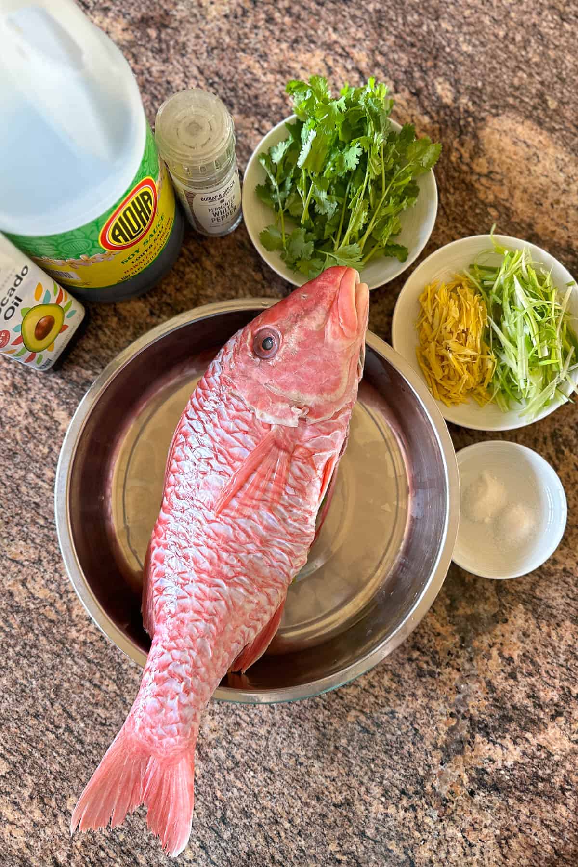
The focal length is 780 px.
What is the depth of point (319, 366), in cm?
43.2
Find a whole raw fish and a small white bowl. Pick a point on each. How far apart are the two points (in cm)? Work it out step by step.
Whole raw fish: pixel (231, 536), depth ≈ 44.9 cm
Small white bowl: pixel (376, 267), depth ≈ 53.4 cm
Offset in the image plane ≈ 19.6 cm
Depth offset = 53.4 - 44.9 = 8.5 cm
Straight-line distance = sqrt(offset in the image plane^2 + depth offset^2) = sqrt(19.6^2 + 8.5^2) = 21.4 cm
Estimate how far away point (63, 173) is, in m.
0.401
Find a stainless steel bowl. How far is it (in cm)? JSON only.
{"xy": [353, 537], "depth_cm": 55.0}
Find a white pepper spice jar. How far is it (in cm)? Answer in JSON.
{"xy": [201, 160], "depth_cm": 46.4}
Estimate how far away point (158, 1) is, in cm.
56.8
